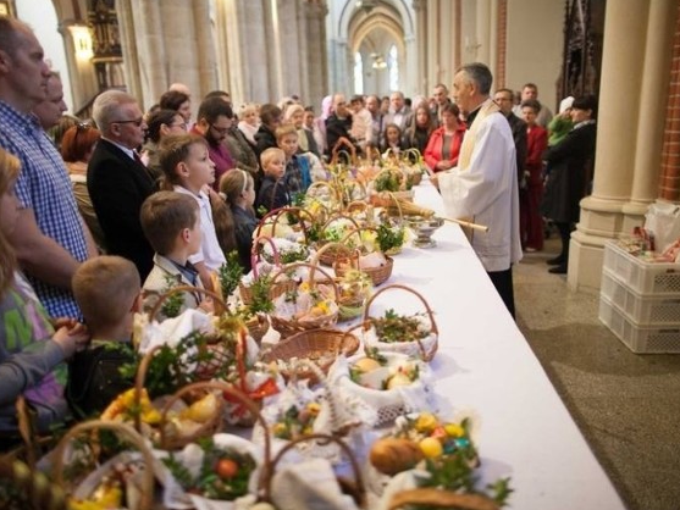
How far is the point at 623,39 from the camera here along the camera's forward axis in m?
4.59

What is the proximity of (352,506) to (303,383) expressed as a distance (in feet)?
1.64

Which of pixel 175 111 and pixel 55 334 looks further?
pixel 175 111

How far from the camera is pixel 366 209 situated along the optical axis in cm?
390

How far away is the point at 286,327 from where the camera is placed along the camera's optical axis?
2.17m

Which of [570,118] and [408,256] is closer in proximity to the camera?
[408,256]

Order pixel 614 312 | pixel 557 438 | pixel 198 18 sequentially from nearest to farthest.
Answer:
pixel 557 438, pixel 614 312, pixel 198 18

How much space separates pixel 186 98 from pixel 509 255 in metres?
2.86

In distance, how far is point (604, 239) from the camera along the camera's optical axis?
5030 mm

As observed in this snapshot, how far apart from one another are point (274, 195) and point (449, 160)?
2.67 m

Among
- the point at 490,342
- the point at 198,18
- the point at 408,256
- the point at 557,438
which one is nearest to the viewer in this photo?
the point at 557,438

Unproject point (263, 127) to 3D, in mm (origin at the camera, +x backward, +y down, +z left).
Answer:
(-5713, -1373, 829)

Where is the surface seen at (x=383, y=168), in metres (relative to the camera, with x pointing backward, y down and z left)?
(-4.97, -0.80, -0.41)

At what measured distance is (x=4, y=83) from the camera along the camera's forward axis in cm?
216

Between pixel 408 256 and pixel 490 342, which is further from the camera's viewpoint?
pixel 408 256

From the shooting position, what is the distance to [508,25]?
9709 mm

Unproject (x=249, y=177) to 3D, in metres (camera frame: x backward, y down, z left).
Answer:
(-3.74, -0.55, 0.64)

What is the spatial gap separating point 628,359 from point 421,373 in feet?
9.79

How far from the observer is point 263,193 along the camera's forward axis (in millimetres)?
4406

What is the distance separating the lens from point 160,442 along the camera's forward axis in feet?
4.27

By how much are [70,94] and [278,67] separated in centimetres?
882

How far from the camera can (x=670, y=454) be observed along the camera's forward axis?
285cm

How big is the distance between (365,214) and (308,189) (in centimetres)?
126
